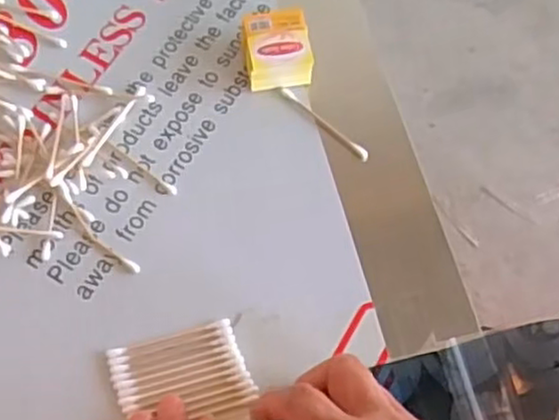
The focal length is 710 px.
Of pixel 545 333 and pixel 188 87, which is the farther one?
pixel 188 87

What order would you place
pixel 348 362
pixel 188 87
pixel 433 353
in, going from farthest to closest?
1. pixel 188 87
2. pixel 433 353
3. pixel 348 362

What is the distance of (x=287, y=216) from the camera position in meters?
0.443

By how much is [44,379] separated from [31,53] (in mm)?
218

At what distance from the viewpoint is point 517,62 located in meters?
1.047

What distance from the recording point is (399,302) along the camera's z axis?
0.420 metres

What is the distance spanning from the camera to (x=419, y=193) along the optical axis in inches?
17.71

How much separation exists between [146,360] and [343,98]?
211 mm

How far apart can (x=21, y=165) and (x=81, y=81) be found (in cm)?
7.3

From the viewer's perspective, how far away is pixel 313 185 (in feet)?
1.480

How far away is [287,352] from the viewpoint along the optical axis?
0.405 metres

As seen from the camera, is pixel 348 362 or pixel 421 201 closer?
pixel 348 362

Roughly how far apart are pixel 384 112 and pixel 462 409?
0.193m

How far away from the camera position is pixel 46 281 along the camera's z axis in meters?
0.415

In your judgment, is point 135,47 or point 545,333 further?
point 135,47

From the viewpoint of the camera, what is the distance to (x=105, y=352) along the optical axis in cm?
39.8

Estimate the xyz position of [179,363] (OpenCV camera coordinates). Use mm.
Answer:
(-56, 86, 396)

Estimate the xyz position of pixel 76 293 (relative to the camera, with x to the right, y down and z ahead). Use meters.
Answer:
(-0.118, 0.049, 0.413)

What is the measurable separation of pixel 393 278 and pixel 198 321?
0.389 feet

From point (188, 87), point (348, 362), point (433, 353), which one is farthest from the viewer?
point (188, 87)

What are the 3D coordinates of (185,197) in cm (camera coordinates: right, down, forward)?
(-5.8, -0.8, 44.2)

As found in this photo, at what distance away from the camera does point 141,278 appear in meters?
0.418

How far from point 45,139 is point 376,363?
244 millimetres
